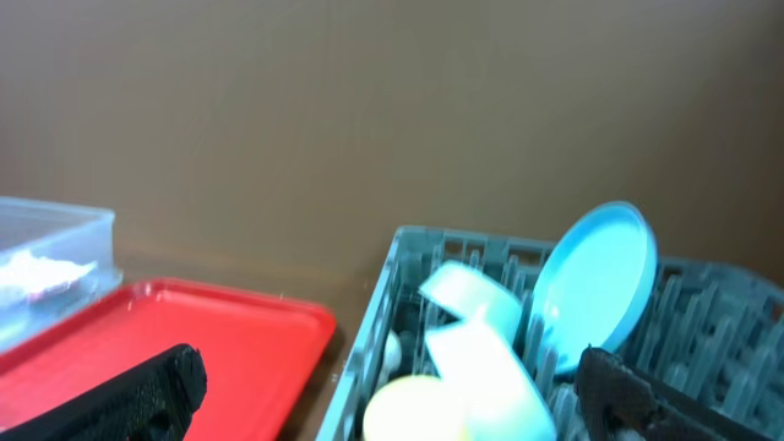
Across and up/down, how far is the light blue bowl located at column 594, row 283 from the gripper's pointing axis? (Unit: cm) 21.5cm to the right; 16.2cm down
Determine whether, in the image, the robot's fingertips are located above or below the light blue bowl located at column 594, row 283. below
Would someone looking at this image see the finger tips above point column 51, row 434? yes
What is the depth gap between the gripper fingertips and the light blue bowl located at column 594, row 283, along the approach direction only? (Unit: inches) 11.0in
